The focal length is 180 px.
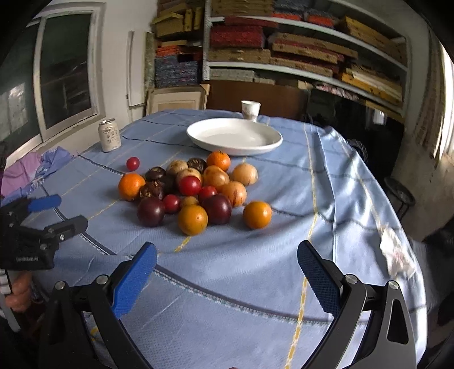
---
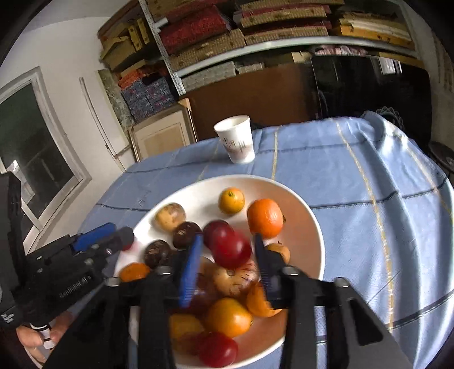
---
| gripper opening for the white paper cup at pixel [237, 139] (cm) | 6.1 |
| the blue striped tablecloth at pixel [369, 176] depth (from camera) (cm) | 21.2 |
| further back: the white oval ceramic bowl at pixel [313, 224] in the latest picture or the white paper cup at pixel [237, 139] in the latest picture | white paper cup |
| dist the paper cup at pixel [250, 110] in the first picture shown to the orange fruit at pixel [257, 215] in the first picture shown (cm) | 51.6 |
